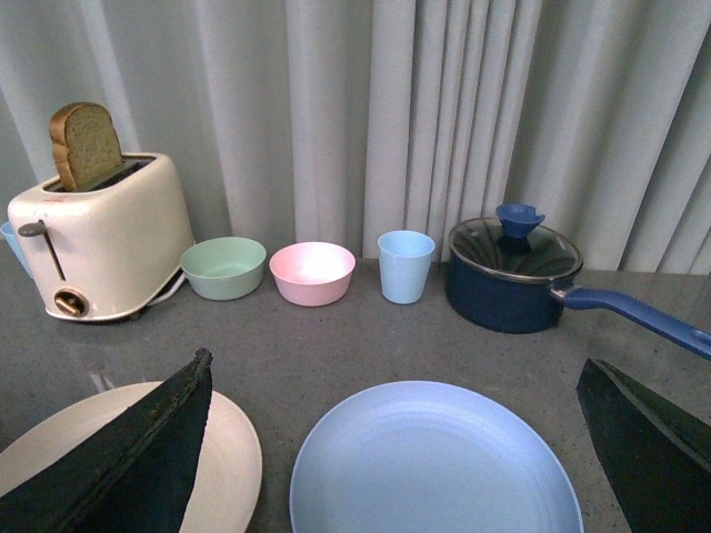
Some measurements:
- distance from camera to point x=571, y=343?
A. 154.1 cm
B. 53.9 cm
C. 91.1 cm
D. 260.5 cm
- B. 53.9 cm
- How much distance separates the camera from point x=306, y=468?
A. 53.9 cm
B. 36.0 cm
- B. 36.0 cm
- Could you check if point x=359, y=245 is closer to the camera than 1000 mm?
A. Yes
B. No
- A. Yes
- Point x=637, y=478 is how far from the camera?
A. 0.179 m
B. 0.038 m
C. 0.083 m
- C. 0.083 m
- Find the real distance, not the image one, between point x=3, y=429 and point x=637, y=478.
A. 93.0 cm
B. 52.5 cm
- B. 52.5 cm
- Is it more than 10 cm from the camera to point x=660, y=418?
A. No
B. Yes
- A. No
